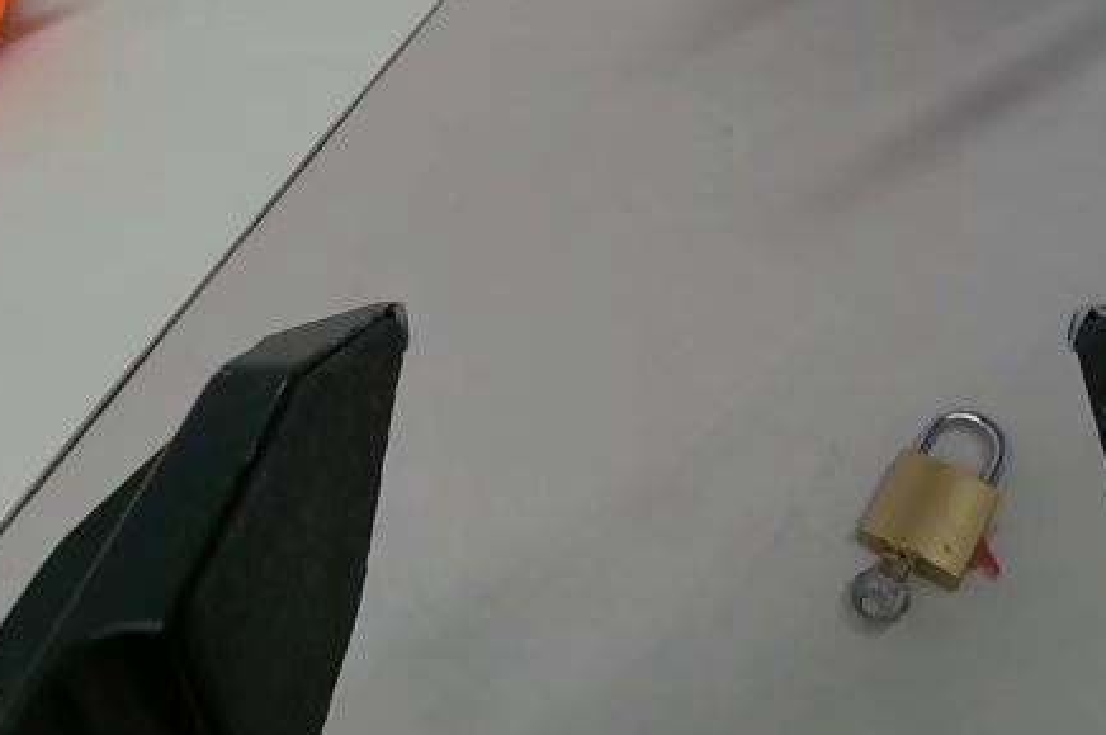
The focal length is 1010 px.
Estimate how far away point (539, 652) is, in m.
0.204
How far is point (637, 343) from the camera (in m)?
0.251
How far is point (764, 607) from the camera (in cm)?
20.6
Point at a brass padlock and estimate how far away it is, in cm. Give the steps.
Pixel: (924, 525)
Endpoints: (878, 494), (978, 543)
Span in pixels = √((978 - 878)² + (543 - 494)²) = 111 px
Real span ≈ 2.2 cm
Distance from the camera = focal length × real span / span in pixels = 1010 × 2.2 / 111 = 20.0 cm
